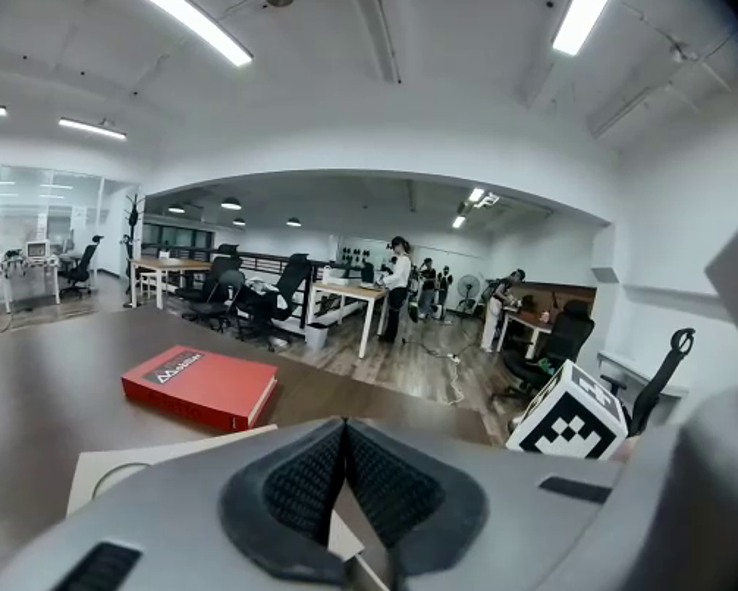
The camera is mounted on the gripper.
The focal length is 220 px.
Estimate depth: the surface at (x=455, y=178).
2.10 m
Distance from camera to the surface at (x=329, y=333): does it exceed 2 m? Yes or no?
yes
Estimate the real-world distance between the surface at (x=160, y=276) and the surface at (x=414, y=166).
3.08 m
